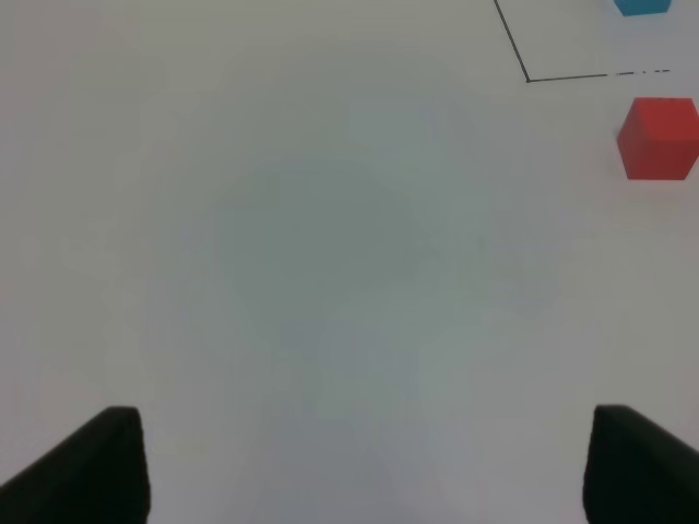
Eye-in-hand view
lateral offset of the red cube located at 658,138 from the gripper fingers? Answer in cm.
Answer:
right: 19.6
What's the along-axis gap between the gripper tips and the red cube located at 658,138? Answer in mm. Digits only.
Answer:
331
